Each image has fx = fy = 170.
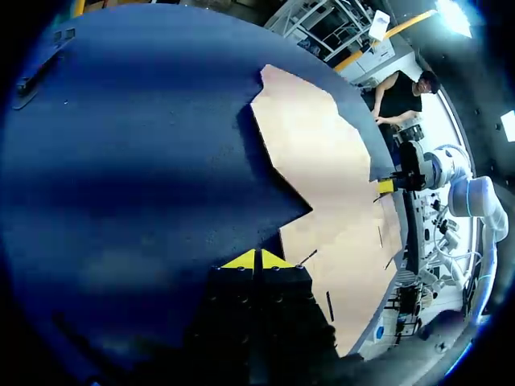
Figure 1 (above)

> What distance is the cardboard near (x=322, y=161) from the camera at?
The camera is 18.4cm from the cardboard near (x=322, y=161).
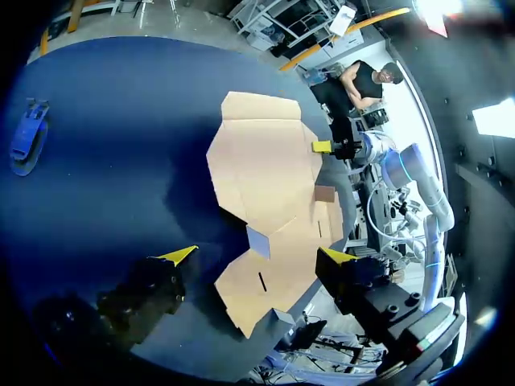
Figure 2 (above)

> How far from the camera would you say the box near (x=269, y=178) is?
I'd estimate 26.1cm.
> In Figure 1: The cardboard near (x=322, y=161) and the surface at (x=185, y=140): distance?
The distance is about 14.7cm.
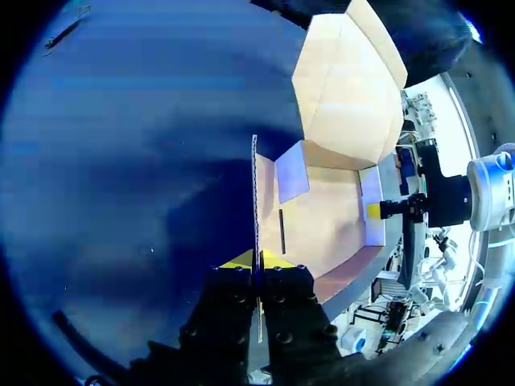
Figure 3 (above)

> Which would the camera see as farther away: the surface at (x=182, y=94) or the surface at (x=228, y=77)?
Farther: the surface at (x=228, y=77)
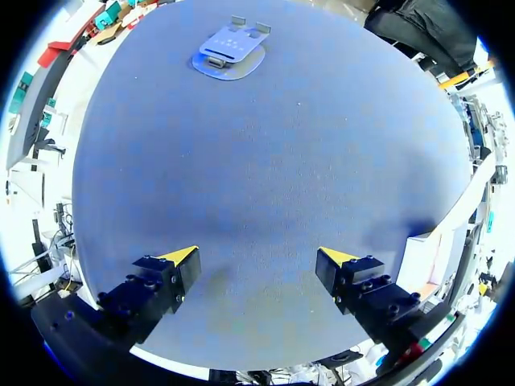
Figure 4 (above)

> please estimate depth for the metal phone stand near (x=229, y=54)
Roughly 14.3cm.
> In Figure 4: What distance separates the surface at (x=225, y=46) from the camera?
Somewhere near 14.2cm.
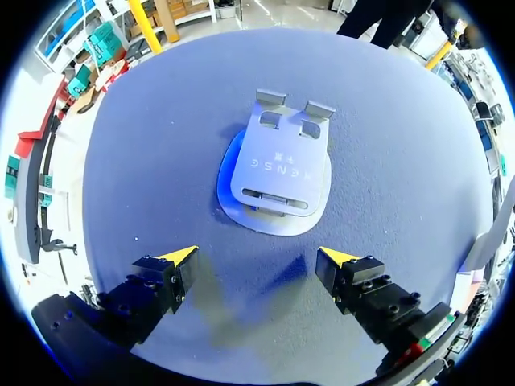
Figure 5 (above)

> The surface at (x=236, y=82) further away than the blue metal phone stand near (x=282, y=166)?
Yes.
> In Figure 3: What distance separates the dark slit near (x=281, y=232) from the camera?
Its depth is about 15.4cm.
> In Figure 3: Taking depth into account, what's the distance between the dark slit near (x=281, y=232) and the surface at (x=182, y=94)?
Looks like 15.6cm.
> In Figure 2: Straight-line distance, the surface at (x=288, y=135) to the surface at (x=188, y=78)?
My estimate is 21.6cm.
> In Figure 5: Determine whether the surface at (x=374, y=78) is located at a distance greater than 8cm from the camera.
Yes.
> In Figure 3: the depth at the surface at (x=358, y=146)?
Estimated at 17.8cm.
